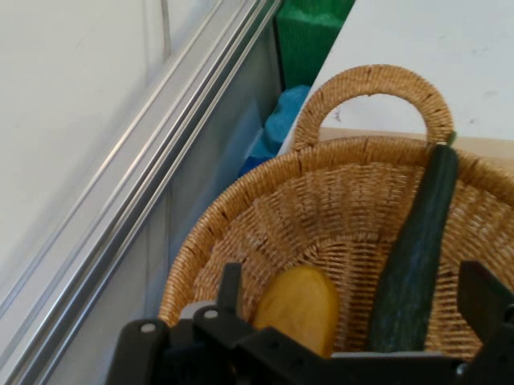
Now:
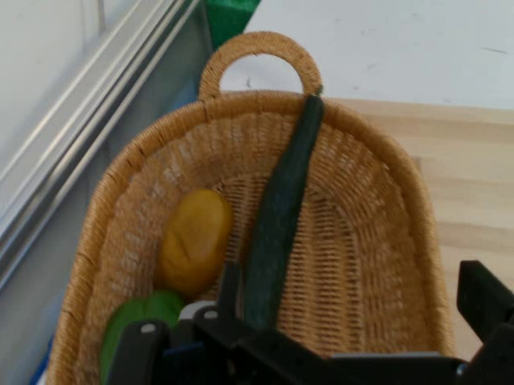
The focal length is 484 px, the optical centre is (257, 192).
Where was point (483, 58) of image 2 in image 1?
out of view
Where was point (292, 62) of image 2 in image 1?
[417, 102]
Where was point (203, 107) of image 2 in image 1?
[298, 158]
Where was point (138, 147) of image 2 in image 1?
[220, 211]
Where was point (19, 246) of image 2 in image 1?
[78, 307]
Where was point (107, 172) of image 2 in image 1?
[185, 245]
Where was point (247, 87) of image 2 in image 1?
[338, 122]
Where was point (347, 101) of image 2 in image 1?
[464, 138]
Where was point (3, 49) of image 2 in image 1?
[61, 83]
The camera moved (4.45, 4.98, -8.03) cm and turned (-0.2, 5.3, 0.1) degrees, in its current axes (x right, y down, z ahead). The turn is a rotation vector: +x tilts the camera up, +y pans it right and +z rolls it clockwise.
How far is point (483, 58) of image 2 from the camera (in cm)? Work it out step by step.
In image 1: out of view, so can't triangulate
Estimated depth ≈ 55.9 cm
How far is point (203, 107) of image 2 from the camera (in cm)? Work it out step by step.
In image 1: (298, 158)
Lens distortion: small
With the camera's turn undone = (298, 158) rotated by (0.2, -5.3, -0.1) degrees = (253, 156)
Disparity in x = 253 - 203 = 50 px
Pixels from centre = 253 - 257 = -4 px
Depth = (focal length * move right - pixels from centre * move ahead) / disparity = (484 * 4.45 - (-4) * (-8.03)) / 50 = (2153.8 - 32.12) / 50 = 2121.68 / 50 = 42.4 cm
